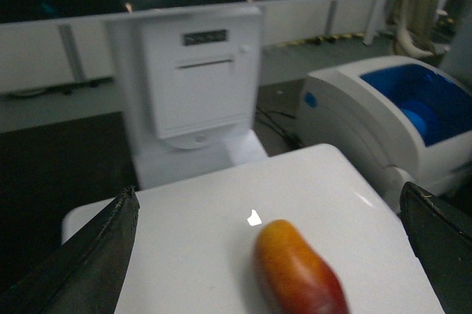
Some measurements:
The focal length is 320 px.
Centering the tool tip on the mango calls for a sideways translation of 4 centimeters right.
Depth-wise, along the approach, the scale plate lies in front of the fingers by 14 centimeters.
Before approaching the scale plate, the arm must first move 6 centimeters left and 19 centimeters down.
